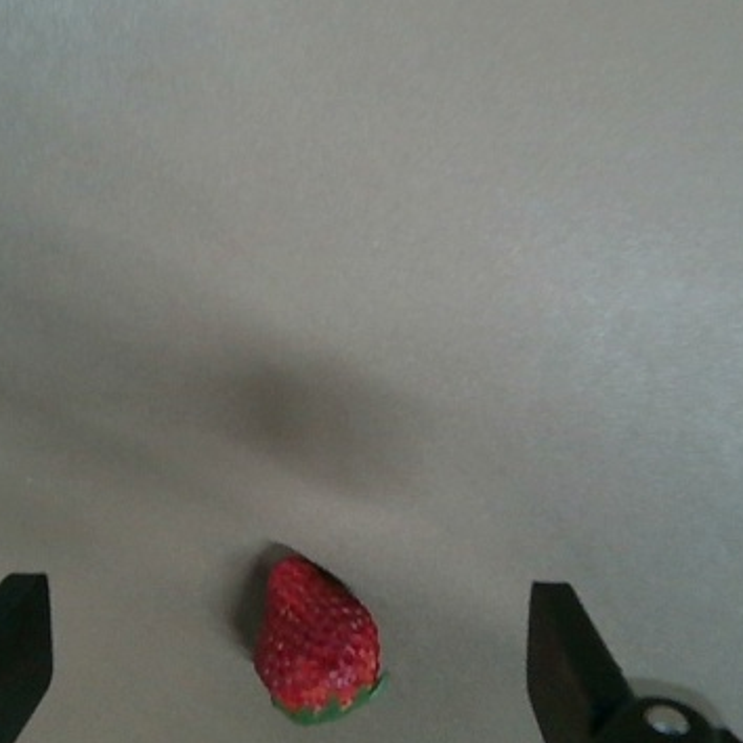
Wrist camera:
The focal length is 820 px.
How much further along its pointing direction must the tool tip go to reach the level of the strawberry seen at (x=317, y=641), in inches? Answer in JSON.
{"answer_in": 1.3}

